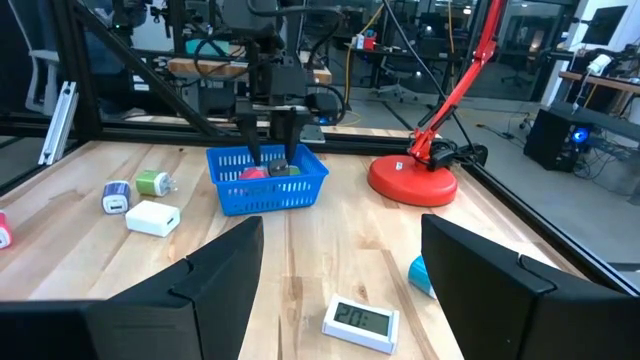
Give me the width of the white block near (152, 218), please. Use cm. 3.6 cm
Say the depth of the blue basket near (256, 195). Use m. 0.417 m
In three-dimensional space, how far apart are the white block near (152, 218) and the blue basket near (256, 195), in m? 0.123 m
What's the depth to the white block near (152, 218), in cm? 37.5 cm
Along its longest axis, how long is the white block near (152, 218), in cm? 5.8 cm
